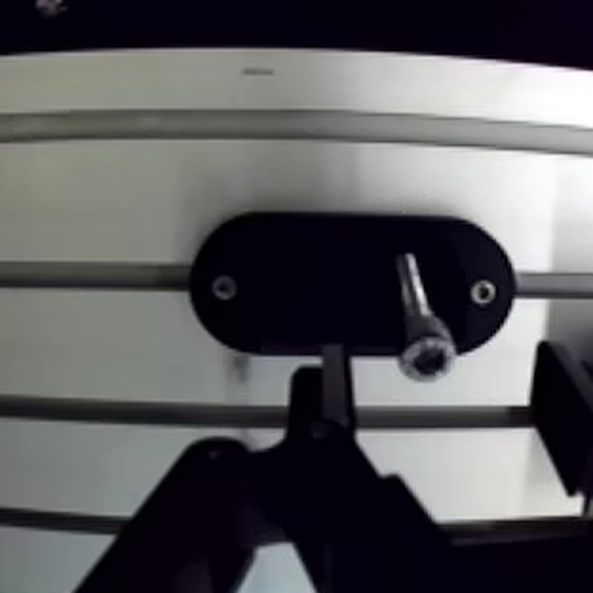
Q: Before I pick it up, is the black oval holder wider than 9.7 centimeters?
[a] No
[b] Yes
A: a
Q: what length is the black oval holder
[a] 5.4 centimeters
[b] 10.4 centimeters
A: b
